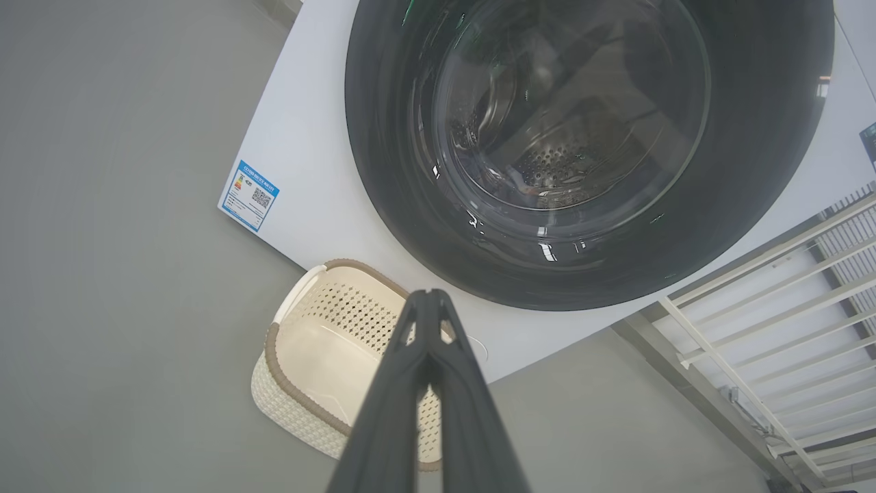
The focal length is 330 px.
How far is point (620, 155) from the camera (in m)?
0.39
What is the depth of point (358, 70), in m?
0.34
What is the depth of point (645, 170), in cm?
38.2
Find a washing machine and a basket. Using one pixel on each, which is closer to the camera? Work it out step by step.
Washing machine: pixel (545, 151), depth ≈ 40.5 cm
Basket: pixel (336, 317), depth ≈ 54.7 cm
Depths: 40.5 < 54.7
Closer to the camera: washing machine
